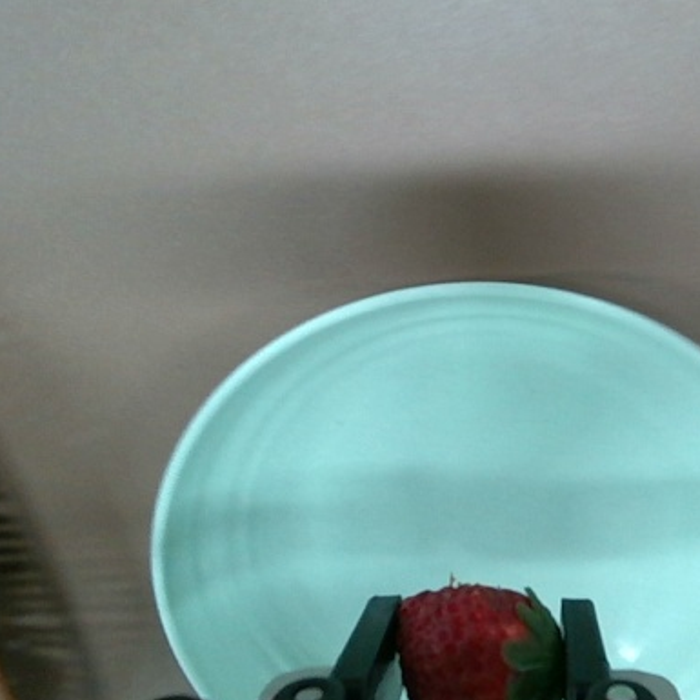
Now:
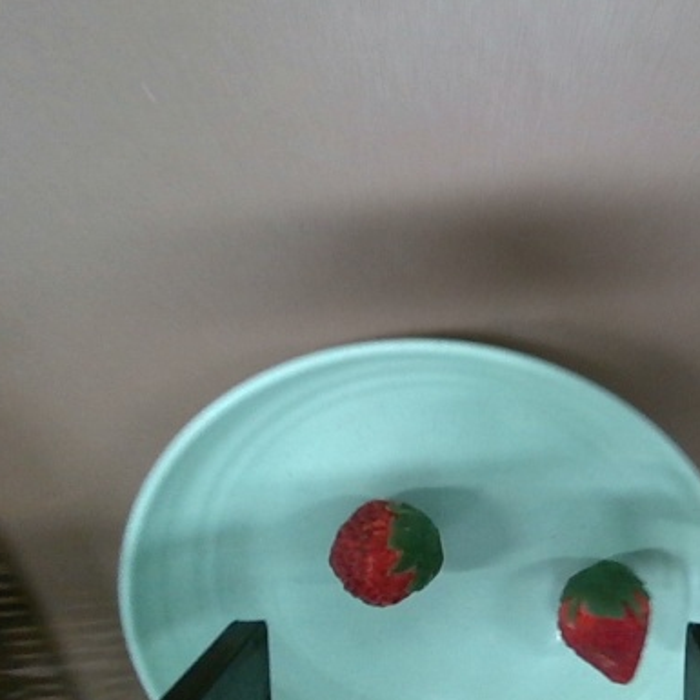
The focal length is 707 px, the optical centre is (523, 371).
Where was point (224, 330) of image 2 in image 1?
[271, 265]
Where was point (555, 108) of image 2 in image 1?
[662, 41]
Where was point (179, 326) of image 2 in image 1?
[221, 257]
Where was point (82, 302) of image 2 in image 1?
[115, 224]
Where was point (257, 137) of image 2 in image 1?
[326, 49]
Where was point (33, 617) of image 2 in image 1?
[40, 563]
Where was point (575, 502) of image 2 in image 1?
[636, 476]
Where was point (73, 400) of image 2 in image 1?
[97, 332]
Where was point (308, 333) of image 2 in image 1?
[363, 275]
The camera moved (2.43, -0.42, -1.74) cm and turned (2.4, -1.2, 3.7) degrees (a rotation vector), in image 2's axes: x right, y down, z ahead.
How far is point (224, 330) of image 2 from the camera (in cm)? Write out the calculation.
In image 1: (271, 265)
Lens distortion: small
Without the rotation = (271, 265) rotated by (-2.4, 1.2, -3.7) degrees = (283, 312)
Parallax in x = 283 - 224 = 59 px
Pixels from centre = 283 - 523 = -240 px
Depth = (focal length * move right - pixels from centre * move ahead) / parallax = (707 * 2.43 - (-240) * (-1.74)) / 59 = (1718.01 - 417.6) / 59 = 1300.41 / 59 = 22.0 cm
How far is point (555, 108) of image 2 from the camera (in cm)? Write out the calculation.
In image 1: (662, 41)
Lens distortion: small
Without the rotation = (662, 41) rotated by (-2.4, 1.2, -3.7) degrees = (654, 67)
Parallax in x = 654 - 555 = 99 px
Pixels from centre = 654 - 523 = 131 px
Depth = (focal length * move right - pixels from centre * move ahead) / parallax = (707 * 2.43 - 131 * (-1.74)) / 99 = (1718.01 - (-227.94)) / 99 = 1945.95 / 99 = 19.7 cm
